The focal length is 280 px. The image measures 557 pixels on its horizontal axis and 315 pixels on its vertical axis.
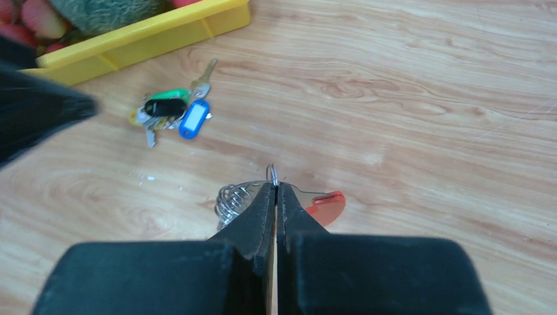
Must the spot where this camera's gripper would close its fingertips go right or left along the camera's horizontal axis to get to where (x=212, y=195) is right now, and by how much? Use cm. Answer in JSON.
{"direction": "left", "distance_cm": 6.1}

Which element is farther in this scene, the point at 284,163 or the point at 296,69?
the point at 296,69

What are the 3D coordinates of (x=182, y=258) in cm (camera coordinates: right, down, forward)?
(-1.1, 1.2, 3.3)

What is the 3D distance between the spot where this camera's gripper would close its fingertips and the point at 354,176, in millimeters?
162

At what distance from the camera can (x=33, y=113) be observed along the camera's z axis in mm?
154

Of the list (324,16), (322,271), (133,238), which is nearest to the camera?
(322,271)

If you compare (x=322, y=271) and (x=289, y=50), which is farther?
(x=289, y=50)

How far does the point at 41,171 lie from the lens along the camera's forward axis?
334mm

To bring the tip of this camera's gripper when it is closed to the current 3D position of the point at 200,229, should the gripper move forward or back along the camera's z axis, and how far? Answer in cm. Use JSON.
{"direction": "forward", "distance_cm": 14.6}

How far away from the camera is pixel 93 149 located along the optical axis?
33.2 centimetres

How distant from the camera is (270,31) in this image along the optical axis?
0.336 meters

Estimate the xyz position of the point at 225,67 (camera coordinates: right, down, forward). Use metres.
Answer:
(-0.059, -0.104, 0.333)

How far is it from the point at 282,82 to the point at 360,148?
11.4 cm

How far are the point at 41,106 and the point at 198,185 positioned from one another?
16.8 centimetres

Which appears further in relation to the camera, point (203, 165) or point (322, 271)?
point (203, 165)

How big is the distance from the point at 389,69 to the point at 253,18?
17.2 centimetres

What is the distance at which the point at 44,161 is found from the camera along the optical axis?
0.337m

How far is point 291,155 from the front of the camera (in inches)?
11.79

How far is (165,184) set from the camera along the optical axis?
0.311 meters

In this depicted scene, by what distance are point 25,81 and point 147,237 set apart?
7.90 inches

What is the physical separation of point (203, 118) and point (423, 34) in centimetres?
26.2

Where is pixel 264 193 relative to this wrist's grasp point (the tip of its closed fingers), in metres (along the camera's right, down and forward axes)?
(0.001, -0.001, -0.026)

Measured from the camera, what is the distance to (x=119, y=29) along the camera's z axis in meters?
0.286

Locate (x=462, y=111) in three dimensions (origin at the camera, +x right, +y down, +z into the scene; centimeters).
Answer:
(19.1, -4.5, 28.7)

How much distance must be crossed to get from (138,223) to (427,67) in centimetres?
35.6

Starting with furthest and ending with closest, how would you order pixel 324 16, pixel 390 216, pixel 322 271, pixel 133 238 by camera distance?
1. pixel 324 16
2. pixel 133 238
3. pixel 390 216
4. pixel 322 271

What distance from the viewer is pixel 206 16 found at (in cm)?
29.0
